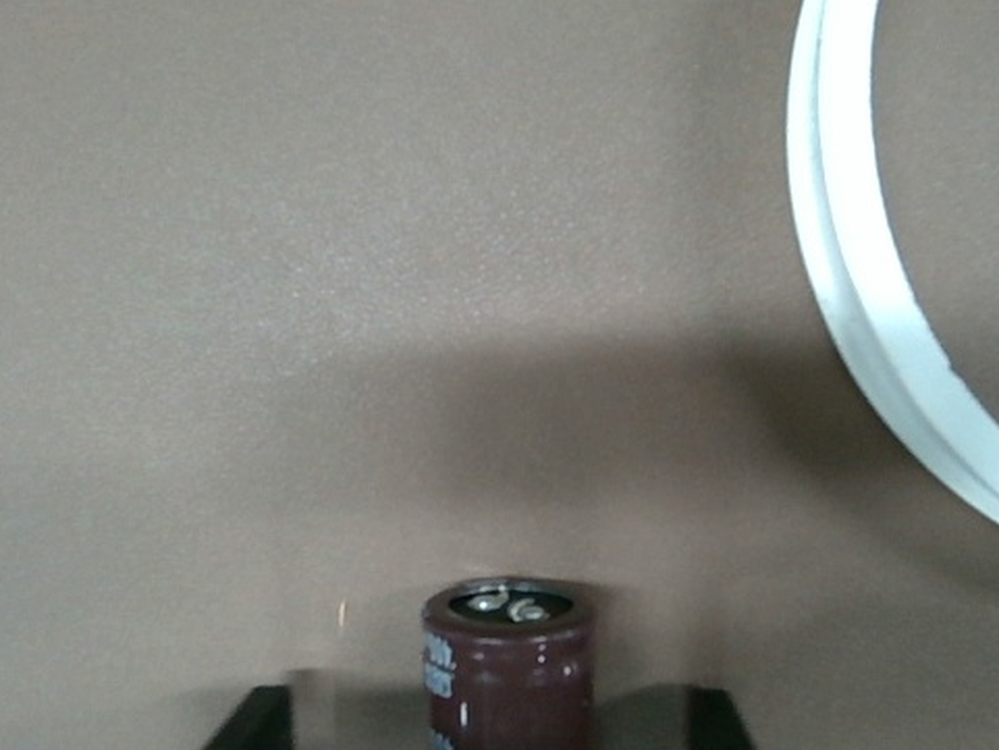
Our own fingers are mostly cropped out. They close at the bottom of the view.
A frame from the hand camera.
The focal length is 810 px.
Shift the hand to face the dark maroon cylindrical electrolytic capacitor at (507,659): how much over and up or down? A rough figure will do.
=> Move 5 millimetres right and 30 millimetres up.
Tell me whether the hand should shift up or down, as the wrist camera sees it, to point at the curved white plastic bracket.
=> Up, in the image.
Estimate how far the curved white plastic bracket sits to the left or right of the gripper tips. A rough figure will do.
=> Approximately 63 millimetres right.
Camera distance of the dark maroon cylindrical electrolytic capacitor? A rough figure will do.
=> I'd estimate 128 millimetres.
